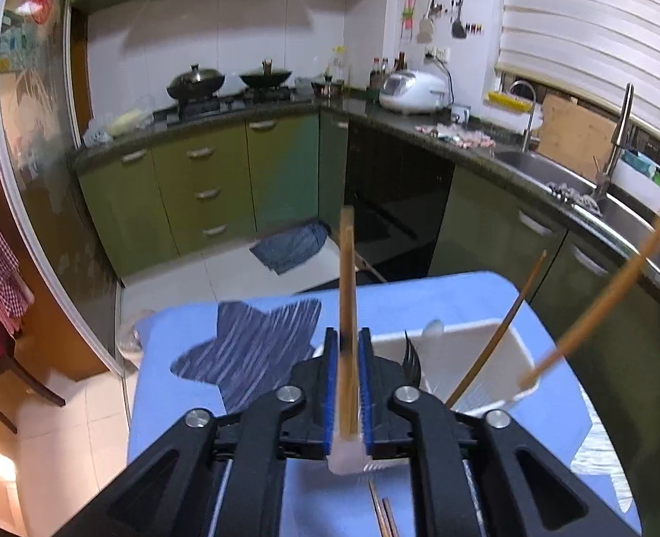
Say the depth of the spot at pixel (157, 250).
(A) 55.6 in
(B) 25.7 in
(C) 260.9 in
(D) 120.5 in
A
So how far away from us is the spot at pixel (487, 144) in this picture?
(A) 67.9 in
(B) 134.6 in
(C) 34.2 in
C
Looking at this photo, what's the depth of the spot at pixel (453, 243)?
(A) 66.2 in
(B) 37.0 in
B
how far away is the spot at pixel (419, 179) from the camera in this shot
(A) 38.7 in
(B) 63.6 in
A
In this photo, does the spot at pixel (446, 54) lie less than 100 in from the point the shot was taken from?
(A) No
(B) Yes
B
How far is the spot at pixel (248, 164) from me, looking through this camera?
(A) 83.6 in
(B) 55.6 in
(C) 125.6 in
B
